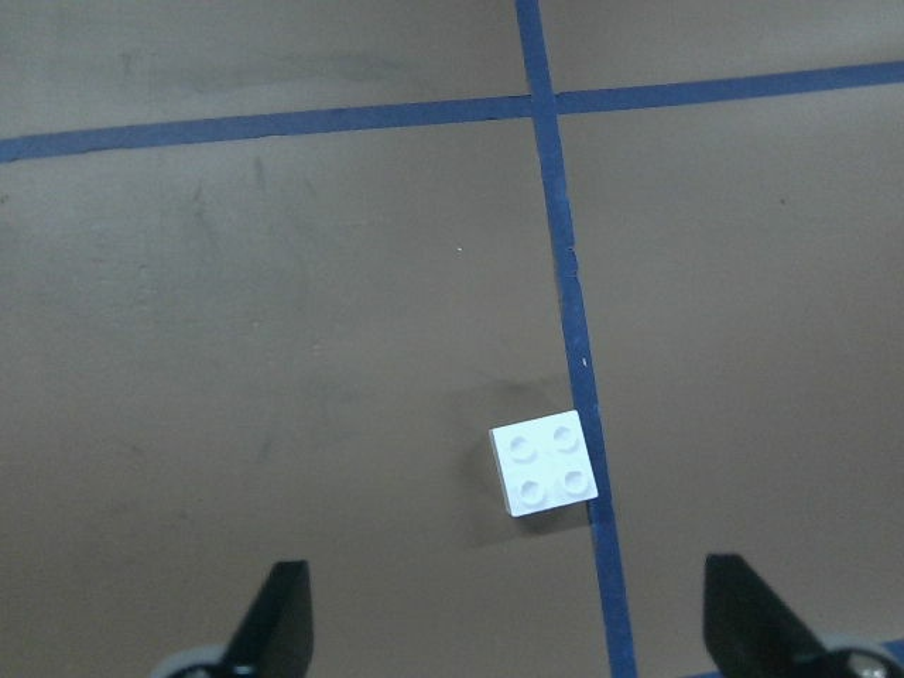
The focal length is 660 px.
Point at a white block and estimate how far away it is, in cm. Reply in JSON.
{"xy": [544, 469], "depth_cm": 23.2}
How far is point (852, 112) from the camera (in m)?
0.281
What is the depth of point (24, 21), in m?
0.269
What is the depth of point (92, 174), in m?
0.260
